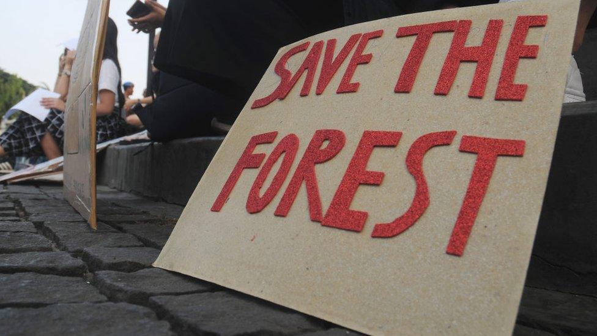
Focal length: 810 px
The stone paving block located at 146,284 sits 26.3 in from the camera.
